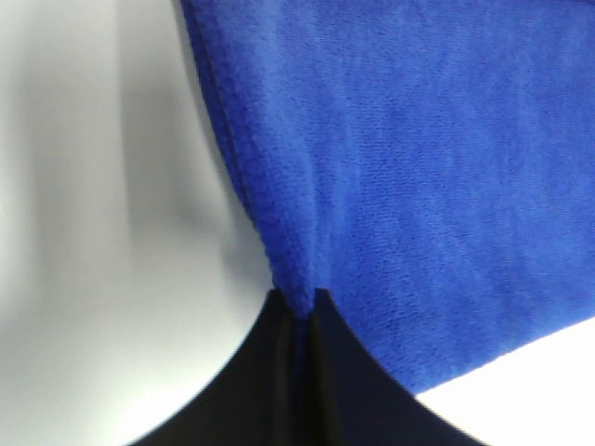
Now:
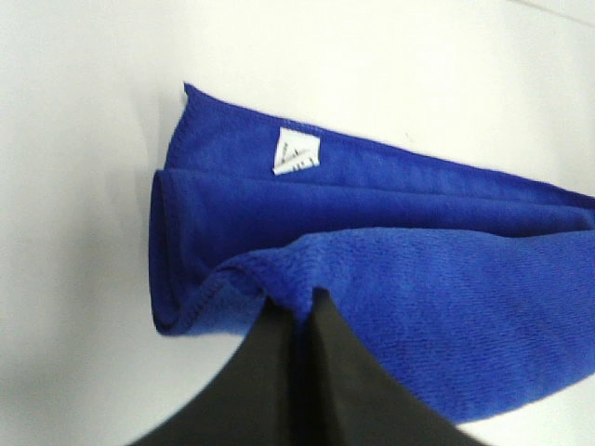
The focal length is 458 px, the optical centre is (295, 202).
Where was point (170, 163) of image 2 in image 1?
out of view
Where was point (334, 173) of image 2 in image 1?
out of view
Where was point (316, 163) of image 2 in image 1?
out of view
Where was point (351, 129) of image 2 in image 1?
out of view
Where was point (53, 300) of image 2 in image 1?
[24, 19]
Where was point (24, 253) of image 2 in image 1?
out of view
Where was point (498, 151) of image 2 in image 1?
out of view
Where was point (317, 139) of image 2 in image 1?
out of view
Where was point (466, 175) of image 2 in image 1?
out of view
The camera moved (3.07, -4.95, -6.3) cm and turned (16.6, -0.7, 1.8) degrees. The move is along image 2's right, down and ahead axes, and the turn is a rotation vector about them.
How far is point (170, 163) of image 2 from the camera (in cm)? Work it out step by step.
Match in image 1: out of view, so can't triangulate
Depth ≈ 22.0 cm
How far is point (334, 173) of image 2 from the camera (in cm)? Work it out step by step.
Match in image 1: out of view, so can't triangulate
Depth ≈ 26.3 cm
